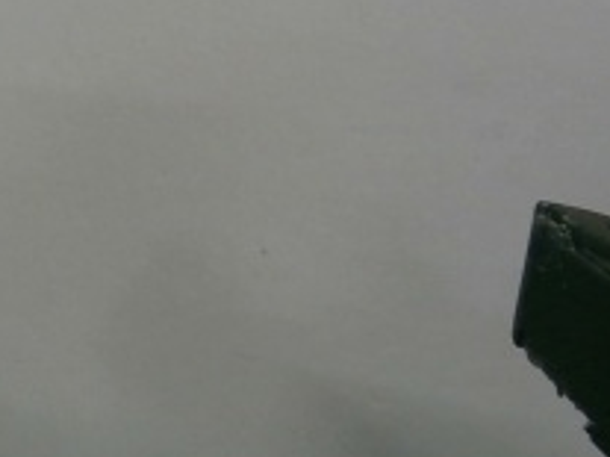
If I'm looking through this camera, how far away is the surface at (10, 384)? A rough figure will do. Approx. 12 centimeters.
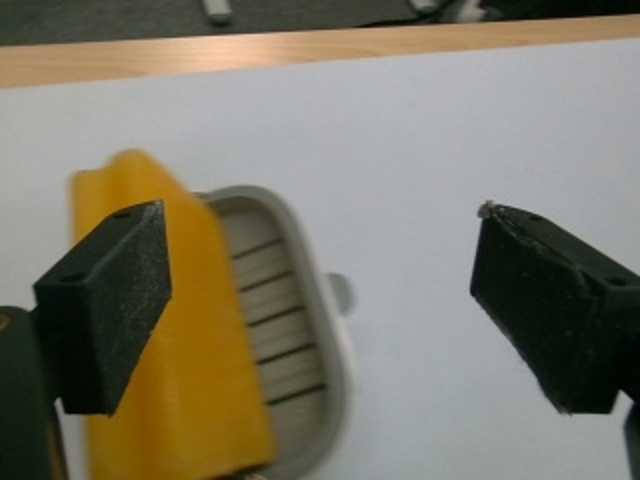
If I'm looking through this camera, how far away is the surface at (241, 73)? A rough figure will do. Approx. 31 centimeters.
